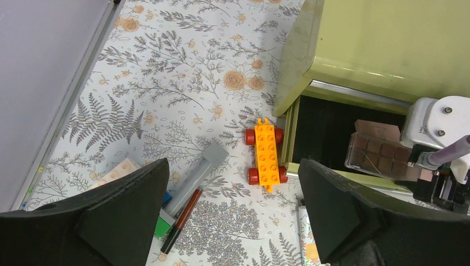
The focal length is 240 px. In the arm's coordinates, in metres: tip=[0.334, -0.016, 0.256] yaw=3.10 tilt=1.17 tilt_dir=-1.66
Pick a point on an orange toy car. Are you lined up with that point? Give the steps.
Orange toy car: pixel (266, 175)
Where the gripper would land if it went straight down: (218, 191)
Gap right in the image ≈ 0.073 m
Gap up in the image ≈ 0.021 m
Image right, in the arm's axes = (cos(yaw), sin(yaw)) = (cos(3.10), sin(3.10)) = (-0.999, 0.042)
Image up, in the arm's axes = (-sin(yaw), cos(yaw)) = (-0.042, -0.999)
Move = gap right × image right + gap up × image up = 0.073 × (-0.999, 0.042) + 0.021 × (-0.042, -0.999) = (-0.074, -0.018) m
Goal = tip + move = (0.334, -0.016) + (-0.074, -0.018) = (0.260, -0.034) m
Length of the move = √((-0.074)² + (-0.018)²) = 0.076 m
Lined up (within 0.02 m)? 0.076 ≥ 0.02, so no
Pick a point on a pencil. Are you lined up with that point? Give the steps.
Pencil: pixel (177, 229)
Where the gripper would land if it went straight down: (218, 191)
Gap right in the image ≈ -0.060 m
Gap up in the image ≈ -0.057 m
Image right, in the arm's axes = (cos(yaw), sin(yaw)) = (cos(3.10), sin(3.10)) = (-0.999, 0.042)
Image up, in the arm's axes = (-sin(yaw), cos(yaw)) = (-0.042, -0.999)
Move = gap right × image right + gap up × image up = -0.060 × (-0.999, 0.042) + (-0.057) × (-0.042, -0.999) = (0.062, 0.054) m
Goal = tip + move = (0.334, -0.016) + (0.062, 0.054) = (0.396, 0.038) m
Length of the move = √(0.062² + 0.054²) = 0.082 m
Lined up (within 0.02 m)? 0.082 ≥ 0.02, so no
